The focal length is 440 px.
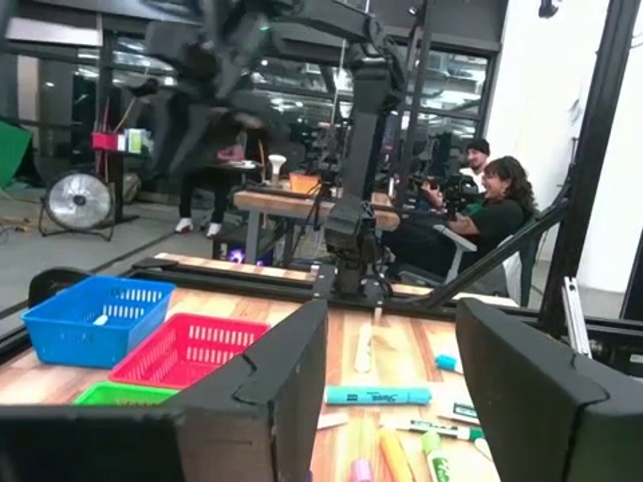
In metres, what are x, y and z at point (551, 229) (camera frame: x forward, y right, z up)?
(0.772, 0.426, 0.021)

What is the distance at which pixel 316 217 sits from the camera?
193.8 cm

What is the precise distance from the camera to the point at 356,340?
635 mm

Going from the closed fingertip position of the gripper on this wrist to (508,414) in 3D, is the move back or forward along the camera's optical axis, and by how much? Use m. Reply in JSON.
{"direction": "back", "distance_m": 0.031}

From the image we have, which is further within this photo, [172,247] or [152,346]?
[172,247]

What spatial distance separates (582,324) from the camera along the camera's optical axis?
66.6 centimetres

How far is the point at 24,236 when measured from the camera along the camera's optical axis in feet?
12.769

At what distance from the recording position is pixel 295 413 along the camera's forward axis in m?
0.072

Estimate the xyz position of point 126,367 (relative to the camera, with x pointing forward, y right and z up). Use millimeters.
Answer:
(416, -180, -118)

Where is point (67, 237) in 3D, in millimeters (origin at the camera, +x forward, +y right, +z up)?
(3982, -2222, 28)

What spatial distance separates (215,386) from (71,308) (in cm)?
58.1

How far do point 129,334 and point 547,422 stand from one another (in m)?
0.488

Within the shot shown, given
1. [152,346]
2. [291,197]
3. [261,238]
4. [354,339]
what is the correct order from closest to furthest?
[152,346] < [354,339] < [291,197] < [261,238]

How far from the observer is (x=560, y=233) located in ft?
2.308

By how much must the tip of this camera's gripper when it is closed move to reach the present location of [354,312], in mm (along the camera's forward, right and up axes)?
(634, 38, -103)

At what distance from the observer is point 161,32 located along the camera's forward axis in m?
0.415

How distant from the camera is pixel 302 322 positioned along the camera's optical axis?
90mm

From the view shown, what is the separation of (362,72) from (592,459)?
0.691 meters

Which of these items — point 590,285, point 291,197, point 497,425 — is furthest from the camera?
point 590,285

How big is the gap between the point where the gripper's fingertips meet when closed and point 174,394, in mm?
316

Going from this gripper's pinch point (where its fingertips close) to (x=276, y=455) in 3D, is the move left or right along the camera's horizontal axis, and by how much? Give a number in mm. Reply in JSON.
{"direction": "left", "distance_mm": 25}

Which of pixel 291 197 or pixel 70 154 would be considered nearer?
pixel 291 197

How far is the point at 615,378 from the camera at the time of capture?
6.3 centimetres

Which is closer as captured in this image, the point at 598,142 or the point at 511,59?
the point at 598,142

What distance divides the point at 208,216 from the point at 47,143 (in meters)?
1.736

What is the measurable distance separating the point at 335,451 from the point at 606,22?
732 mm

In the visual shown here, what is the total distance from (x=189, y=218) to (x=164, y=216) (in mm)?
660
